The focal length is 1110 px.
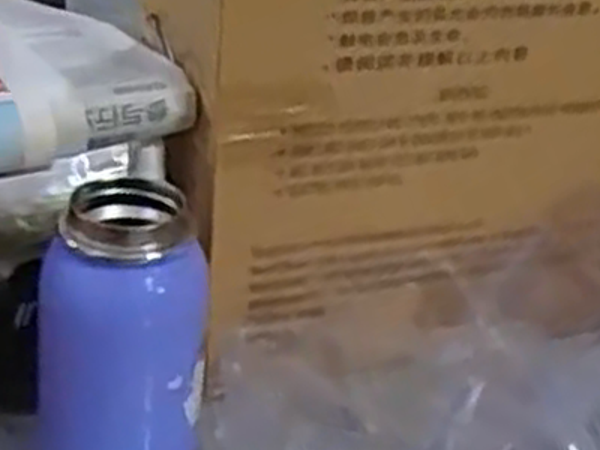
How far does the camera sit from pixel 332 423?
56.2 cm

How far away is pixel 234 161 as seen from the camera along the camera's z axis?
550mm

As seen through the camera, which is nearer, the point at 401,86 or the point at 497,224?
the point at 401,86

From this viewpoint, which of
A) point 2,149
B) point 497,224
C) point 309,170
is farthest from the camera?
point 497,224

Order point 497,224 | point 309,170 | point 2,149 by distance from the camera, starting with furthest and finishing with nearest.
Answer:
point 497,224 → point 309,170 → point 2,149

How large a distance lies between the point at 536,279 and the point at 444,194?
0.093 metres

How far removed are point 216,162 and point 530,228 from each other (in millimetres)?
198

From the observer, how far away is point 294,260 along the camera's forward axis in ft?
1.922

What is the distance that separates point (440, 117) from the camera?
58.7cm

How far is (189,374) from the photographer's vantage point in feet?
1.657

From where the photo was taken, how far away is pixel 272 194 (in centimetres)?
56.0

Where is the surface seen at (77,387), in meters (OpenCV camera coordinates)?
(-0.100, 0.073, 0.507)

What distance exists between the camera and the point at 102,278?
0.471 m

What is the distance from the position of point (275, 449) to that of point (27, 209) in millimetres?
273

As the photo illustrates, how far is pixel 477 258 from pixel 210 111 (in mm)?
191

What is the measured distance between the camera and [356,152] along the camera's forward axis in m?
0.573

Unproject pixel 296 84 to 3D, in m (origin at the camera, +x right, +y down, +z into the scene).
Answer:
(-0.001, -0.069, 0.540)

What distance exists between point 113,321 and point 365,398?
0.490ft

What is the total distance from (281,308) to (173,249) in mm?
133

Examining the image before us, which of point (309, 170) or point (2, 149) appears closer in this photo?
point (2, 149)

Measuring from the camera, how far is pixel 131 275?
471mm

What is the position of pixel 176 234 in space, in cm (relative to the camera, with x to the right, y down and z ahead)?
(-5.3, 0.4, 48.4)
